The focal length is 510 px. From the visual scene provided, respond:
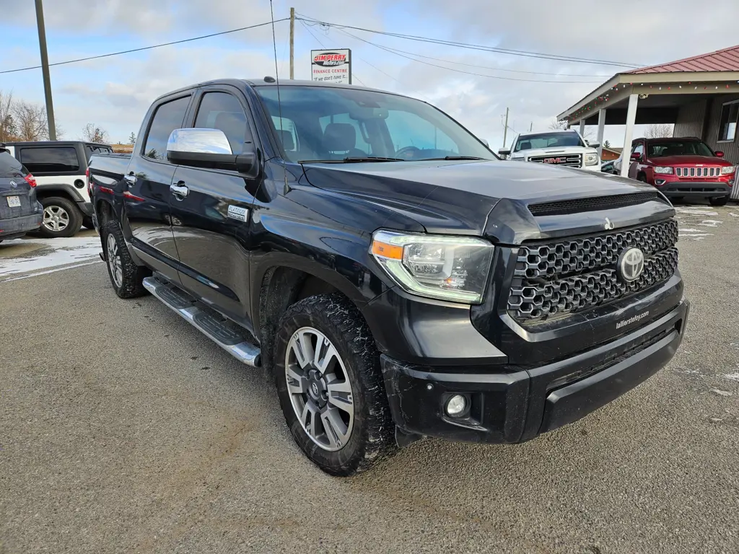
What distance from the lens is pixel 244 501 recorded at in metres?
2.20

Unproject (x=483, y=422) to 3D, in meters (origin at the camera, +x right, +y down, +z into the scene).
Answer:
(0.41, 0.53, 1.87)

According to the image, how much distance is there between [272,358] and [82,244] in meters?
7.91

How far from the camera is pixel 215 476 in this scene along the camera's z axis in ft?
7.77

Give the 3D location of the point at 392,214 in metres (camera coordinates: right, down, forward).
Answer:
(0.09, -0.24, 1.95)

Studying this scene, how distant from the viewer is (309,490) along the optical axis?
7.43 ft

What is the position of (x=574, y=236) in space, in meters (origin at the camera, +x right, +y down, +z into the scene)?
(0.79, -0.16, 1.97)

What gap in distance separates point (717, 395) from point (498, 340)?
2.05 metres

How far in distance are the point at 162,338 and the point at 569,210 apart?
11.1 feet

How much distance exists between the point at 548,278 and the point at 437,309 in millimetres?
444

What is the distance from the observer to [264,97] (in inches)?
116

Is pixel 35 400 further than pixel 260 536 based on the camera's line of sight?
Yes

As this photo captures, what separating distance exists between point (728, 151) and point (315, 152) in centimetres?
1949

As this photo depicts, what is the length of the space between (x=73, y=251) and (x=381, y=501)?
7.95m

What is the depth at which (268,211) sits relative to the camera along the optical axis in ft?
8.23

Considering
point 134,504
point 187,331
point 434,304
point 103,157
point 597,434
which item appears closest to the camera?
point 434,304

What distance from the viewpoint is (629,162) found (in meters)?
15.0

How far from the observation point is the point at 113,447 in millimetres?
2619

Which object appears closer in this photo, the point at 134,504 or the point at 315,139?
the point at 134,504

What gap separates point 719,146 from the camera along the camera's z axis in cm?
1806

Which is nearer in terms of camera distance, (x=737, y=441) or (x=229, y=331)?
(x=737, y=441)

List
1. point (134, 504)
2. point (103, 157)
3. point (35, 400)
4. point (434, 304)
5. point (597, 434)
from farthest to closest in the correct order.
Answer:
point (103, 157), point (35, 400), point (597, 434), point (134, 504), point (434, 304)

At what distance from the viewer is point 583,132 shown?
82.9ft
